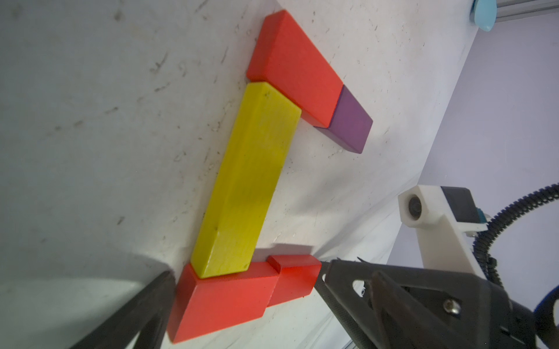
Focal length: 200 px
Still short of the purple block at pixel (x=351, y=123) after the jaws advance 20 centimetres straight ahead?
Answer: no
Relative to the gripper, how far over to the left or right is the purple block at pixel (x=351, y=123)? Give it in cm.
Answer: right 5.6 centimetres
How far in front of the end effector tip, along its axis, is the long yellow block at pixel (x=251, y=175)? Give it in cm.
Answer: 2.1 centimetres
Give me the side offset to the long yellow block at pixel (x=251, y=175), measured from the fingertips. Give it in cm.
Answer: left 1.1 centimetres
In the end effector frame, what up/down move lines me up with the purple block at pixel (x=351, y=123)? Give it in cm.
Answer: up 5.3 centimetres
